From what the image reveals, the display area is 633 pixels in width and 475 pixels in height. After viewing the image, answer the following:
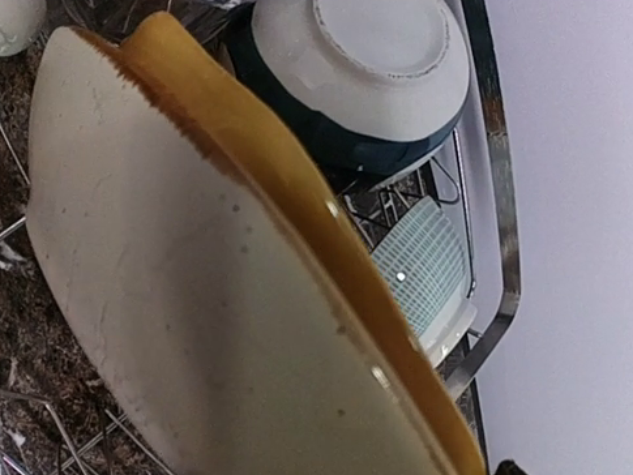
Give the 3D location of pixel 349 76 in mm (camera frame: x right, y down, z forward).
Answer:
(11, -55, 147)

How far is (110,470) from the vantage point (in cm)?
22.4

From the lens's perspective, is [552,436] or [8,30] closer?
[8,30]

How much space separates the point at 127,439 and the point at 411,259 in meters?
0.192

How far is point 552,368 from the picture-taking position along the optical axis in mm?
442

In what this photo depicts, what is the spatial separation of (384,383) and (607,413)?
0.520m

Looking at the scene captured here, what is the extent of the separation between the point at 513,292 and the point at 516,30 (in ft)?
0.591

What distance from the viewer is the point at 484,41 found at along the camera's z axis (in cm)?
20.3

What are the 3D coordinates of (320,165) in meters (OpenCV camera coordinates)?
(0.001, -0.028, 0.170)

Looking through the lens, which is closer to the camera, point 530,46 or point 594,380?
point 530,46

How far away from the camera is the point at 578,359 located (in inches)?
15.92

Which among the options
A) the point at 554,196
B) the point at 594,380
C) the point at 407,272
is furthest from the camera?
the point at 594,380

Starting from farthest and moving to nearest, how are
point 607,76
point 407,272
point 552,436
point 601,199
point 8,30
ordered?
point 552,436
point 601,199
point 607,76
point 407,272
point 8,30

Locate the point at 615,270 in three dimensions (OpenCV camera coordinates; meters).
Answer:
(0.250, 0.026, 0.317)

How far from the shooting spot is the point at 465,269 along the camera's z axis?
0.746 ft

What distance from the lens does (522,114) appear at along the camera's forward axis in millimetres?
301

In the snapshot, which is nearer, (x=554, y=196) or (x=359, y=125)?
(x=359, y=125)

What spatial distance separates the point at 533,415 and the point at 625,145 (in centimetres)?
41.7

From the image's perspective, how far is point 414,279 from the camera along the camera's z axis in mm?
200

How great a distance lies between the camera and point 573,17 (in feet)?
0.753

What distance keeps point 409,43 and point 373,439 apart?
141 millimetres

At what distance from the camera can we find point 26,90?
0.167 metres

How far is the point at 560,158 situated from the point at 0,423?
1.309 ft
